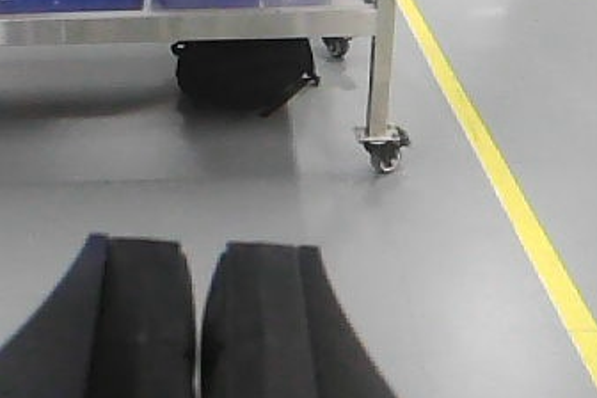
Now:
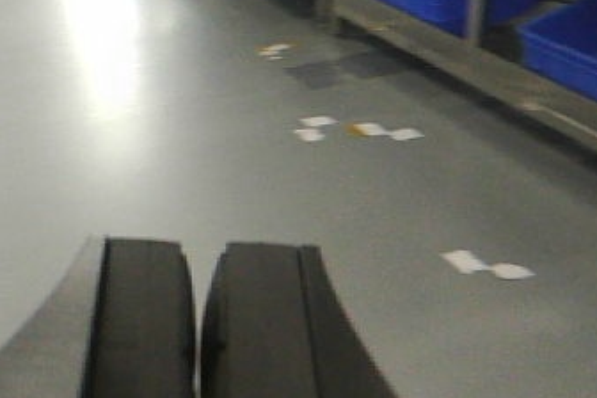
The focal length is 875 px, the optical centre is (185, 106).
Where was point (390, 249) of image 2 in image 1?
[242, 181]
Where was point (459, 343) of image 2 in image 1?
hidden
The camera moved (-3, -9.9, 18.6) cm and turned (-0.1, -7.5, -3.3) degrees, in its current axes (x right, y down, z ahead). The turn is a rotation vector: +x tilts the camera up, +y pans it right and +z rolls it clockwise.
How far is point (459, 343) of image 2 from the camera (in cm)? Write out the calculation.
Match in image 1: hidden, so can't triangulate
Estimated depth ≈ 144.7 cm
